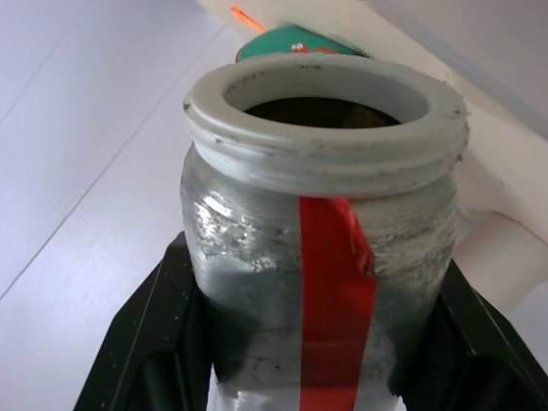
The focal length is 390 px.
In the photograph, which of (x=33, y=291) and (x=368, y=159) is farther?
(x=33, y=291)

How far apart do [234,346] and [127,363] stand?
0.018 metres

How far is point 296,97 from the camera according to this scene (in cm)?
7.0

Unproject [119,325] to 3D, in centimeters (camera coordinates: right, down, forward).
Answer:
(-2.5, 2.0, 6.2)

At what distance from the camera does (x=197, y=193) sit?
0.198 ft

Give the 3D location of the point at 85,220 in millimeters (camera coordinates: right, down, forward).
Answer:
(-287, 23, 585)

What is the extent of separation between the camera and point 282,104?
0.070 m

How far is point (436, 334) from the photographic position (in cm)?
6.7

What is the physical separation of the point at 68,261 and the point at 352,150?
2.106 ft

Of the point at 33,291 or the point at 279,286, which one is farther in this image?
the point at 33,291

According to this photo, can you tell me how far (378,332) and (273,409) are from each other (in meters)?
0.027

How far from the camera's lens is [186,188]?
6.3 centimetres

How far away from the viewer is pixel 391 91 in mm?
66

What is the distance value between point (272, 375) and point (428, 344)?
29mm

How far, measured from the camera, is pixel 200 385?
0.071 meters

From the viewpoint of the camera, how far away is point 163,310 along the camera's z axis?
0.064 m

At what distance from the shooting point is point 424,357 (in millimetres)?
70

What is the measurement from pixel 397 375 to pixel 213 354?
0.115 ft

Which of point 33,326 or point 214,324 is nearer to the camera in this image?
point 214,324

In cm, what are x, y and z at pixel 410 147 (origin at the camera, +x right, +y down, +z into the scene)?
(1.9, -0.8, 5.3)

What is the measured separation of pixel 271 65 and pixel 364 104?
0.059 feet
